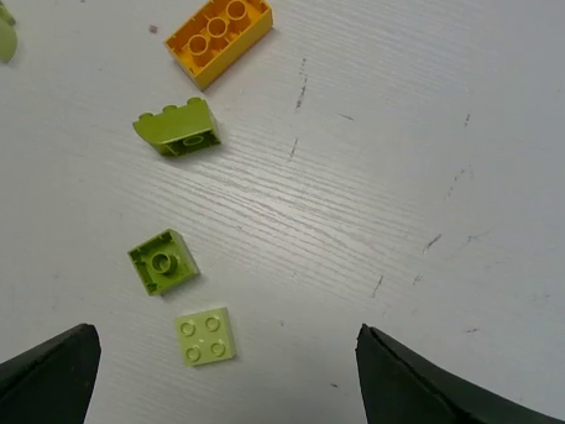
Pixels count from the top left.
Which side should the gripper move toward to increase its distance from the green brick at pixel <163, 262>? Right.
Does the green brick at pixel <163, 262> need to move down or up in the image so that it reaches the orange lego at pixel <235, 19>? Up.
